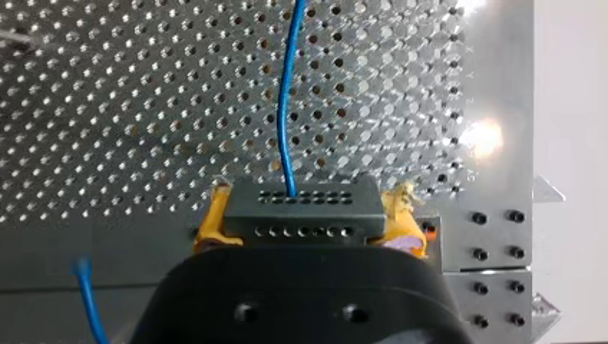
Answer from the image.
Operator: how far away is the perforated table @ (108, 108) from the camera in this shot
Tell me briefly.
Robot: Roughly 37.5 centimeters.
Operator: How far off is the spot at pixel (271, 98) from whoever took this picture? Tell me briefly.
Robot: It's 36.1 centimeters away.
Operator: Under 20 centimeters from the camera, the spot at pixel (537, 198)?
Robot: No.
